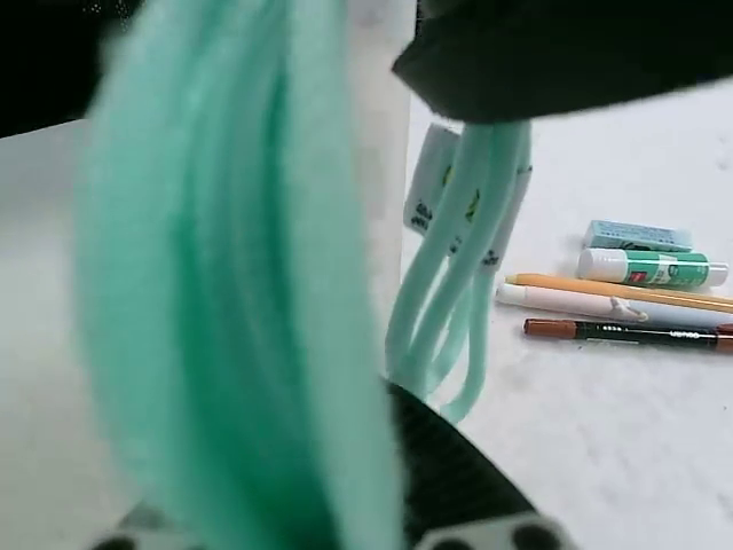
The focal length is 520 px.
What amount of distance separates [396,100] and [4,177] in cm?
32.0

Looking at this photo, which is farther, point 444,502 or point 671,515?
point 671,515

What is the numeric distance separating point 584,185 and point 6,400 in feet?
1.255

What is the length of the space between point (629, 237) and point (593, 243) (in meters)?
0.020

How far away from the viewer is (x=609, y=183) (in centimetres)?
37.4

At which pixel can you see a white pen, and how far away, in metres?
(554, 300), 0.289 metres

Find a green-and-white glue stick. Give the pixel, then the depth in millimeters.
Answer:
[648,268], 297 millimeters

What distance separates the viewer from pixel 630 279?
0.298m

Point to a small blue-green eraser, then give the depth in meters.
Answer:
(636, 236), 0.317 meters

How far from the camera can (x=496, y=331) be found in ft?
0.939

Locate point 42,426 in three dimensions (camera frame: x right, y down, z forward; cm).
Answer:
(-16.0, 7.5, 25.7)

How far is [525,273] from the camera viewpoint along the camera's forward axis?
0.307 m

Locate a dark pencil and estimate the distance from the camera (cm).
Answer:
(643, 332), 27.3 cm

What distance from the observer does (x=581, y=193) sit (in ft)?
1.205

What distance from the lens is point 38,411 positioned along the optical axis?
10.35 inches

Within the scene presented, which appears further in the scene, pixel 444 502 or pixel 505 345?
pixel 505 345

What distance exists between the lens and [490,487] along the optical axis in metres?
0.111

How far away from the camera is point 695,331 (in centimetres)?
27.1

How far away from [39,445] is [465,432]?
0.205 metres

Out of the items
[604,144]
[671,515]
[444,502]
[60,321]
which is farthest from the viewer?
[604,144]

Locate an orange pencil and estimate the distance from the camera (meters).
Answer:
(654, 296), 0.288 meters

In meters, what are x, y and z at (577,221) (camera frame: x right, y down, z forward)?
(0.142, -0.036, 0.348)
